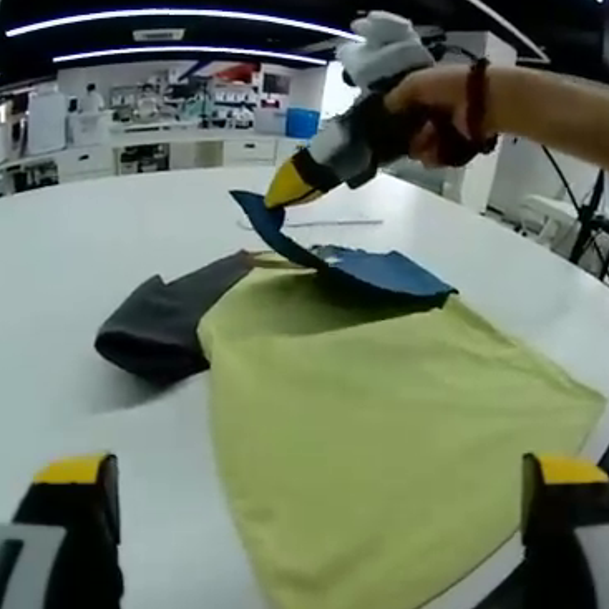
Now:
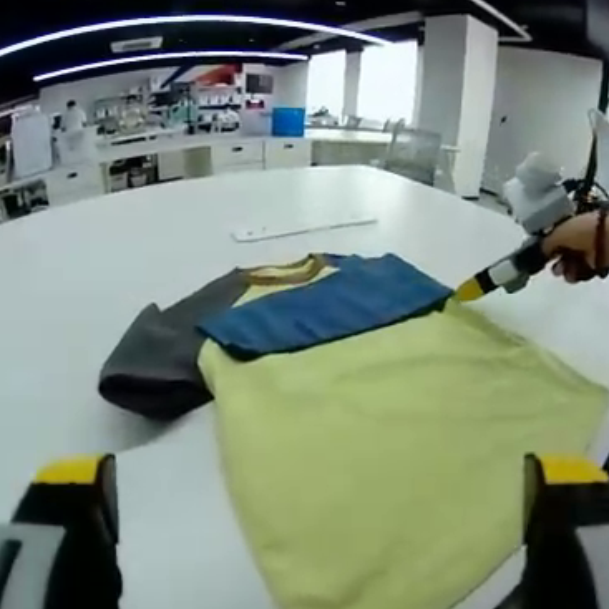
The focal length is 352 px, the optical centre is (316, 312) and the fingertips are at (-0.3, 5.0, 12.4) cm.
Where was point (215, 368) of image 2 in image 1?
[213, 338]
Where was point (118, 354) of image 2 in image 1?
[118, 315]
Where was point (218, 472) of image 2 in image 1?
[209, 439]
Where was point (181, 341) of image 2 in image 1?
[182, 310]
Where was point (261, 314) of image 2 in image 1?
[263, 294]
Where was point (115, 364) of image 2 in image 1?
[114, 323]
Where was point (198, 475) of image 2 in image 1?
[189, 440]
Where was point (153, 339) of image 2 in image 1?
[154, 306]
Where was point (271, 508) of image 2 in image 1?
[258, 480]
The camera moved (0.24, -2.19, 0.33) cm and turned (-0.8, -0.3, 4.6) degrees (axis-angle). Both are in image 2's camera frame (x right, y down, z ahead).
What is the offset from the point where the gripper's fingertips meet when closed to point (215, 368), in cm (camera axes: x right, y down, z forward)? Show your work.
Match in image 1: (213, 338)
Lens distortion: small
Without the rotation = (213, 338) rotated by (0.8, 0.3, -4.6) degrees = (217, 341)
Parallax in y = 341 - 368 = -27 px
Pixels from centre = 341 - 312 = 29 px
Depth = (focal length × move down - pixels from centre × move ahead) / parallax = (352 × (-2.19) - 29 × 0.33) / (-27) = (-770.88 - 9.57) / (-27) = -780.45 / (-27) = 28.9 cm
Right of the camera ≈ -8.6 cm
Down from the camera ≈ 4.7 cm
Offset = (right, down, depth) - fingertips = (-8.6, 4.7, 28.9) - (-0.3, 5.0, 12.4) = (-8.3, -0.3, 16.5) cm
Is that point where the fingertips would close? no
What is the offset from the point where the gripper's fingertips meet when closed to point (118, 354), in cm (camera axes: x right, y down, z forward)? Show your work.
Match in image 1: (118, 315)
Lens distortion: too large to triangulate
Depth by eye ≈ 26.9 cm
Right of the camera ≈ -17.2 cm
Down from the camera ≈ 3.6 cm
Offset = (right, down, depth) - fingertips = (-17.2, 3.6, 26.9) - (-0.3, 5.0, 12.4) = (-16.9, -1.4, 14.5) cm
Is that point where the fingertips would close? no
